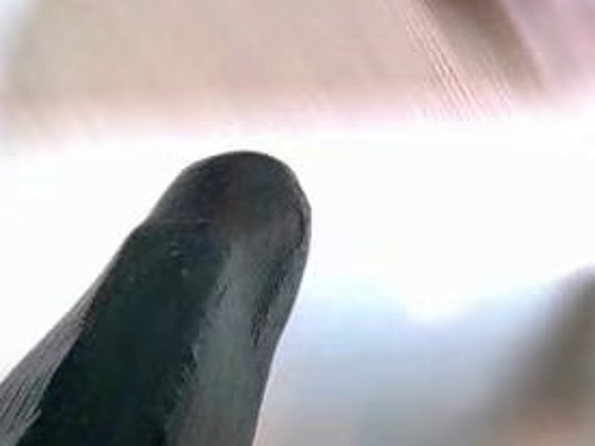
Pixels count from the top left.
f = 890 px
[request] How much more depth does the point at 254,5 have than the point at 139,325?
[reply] Approx. 12.6 cm.
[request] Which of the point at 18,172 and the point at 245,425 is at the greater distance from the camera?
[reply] The point at 18,172.
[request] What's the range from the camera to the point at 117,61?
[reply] Approx. 17.5 cm.
